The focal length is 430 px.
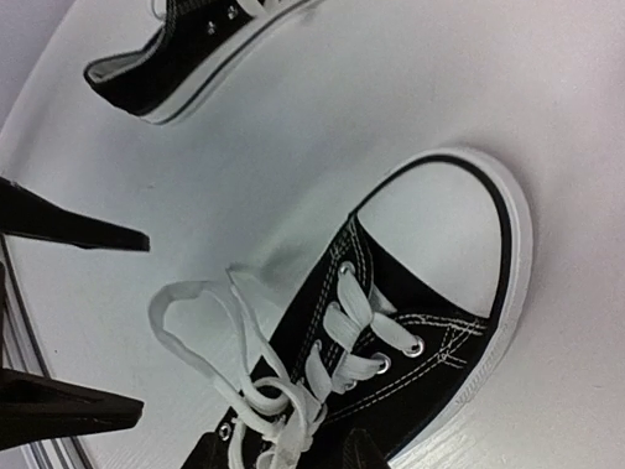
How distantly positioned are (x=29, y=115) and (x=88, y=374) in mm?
338

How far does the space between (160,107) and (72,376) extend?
0.781 feet

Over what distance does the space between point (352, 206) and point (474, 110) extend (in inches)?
3.10

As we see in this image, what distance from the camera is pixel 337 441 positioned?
6.74 inches

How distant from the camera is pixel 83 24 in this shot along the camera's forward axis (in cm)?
40.2

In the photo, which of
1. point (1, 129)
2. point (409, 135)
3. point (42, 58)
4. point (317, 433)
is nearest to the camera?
point (317, 433)

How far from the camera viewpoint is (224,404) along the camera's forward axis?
0.236 meters

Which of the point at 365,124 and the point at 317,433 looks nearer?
the point at 317,433

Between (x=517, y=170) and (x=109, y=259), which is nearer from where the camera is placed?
(x=517, y=170)

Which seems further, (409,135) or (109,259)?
(109,259)

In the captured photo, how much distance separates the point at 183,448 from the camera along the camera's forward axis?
24.5cm

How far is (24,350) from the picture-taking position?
13.55 inches

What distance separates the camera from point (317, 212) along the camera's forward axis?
0.741 ft

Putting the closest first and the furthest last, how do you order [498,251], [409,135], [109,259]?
[498,251] → [409,135] → [109,259]

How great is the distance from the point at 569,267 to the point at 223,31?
9.18 inches

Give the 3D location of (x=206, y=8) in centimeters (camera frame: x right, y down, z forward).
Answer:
(-6.3, -13.7, 22.7)

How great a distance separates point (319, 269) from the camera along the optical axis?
0.614 ft

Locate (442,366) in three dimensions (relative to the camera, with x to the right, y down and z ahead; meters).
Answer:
(0.051, 0.051, 0.155)

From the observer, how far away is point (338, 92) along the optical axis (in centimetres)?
23.0

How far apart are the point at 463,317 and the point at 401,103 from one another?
11.7 cm

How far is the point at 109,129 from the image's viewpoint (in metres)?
0.331

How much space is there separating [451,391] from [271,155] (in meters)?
0.161

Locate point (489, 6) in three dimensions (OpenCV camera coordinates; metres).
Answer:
(0.097, -0.122, 0.195)
